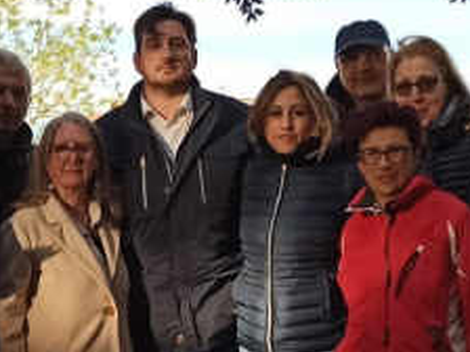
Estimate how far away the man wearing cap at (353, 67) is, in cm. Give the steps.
Opposite edges: (355, 20), (349, 114)
Actual size ≈ 35.8 cm
Size in pixels = √((355 - 349)² + (114 - 20)²) = 94 px
Focal length ≈ 1390 px
Distance = focal length · actual size / size in pixels = 1390 · 35.8 / 94 = 529.4 cm
